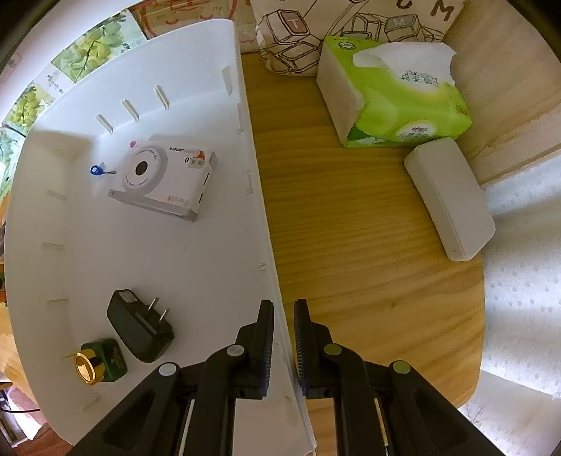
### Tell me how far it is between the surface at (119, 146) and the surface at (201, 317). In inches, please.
7.7 in

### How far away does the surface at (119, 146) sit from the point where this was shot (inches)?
7.2 in

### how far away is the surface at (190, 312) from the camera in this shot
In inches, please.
6.1 in

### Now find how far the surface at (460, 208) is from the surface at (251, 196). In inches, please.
7.2 in

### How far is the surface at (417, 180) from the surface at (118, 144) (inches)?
12.0 in

